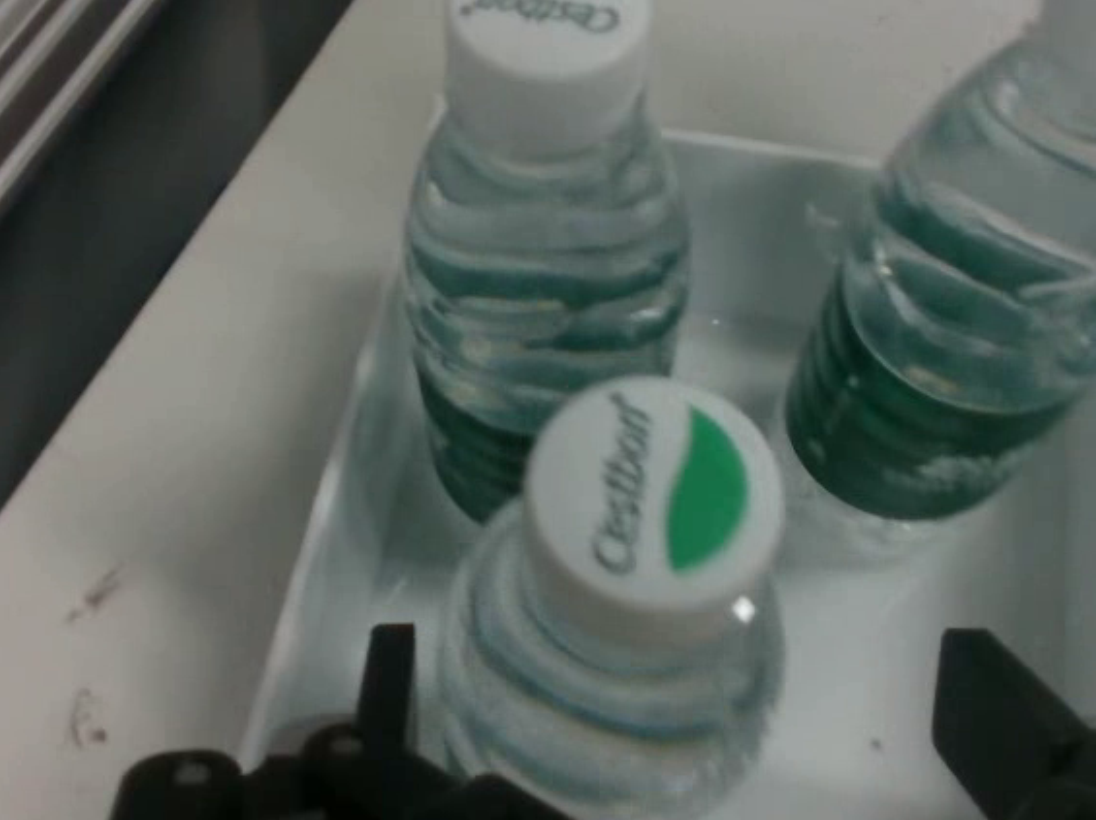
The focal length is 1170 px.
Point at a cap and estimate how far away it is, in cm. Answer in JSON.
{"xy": [546, 57], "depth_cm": 17.3}
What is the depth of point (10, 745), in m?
0.322
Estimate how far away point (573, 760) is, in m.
0.183
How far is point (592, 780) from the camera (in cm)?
18.7
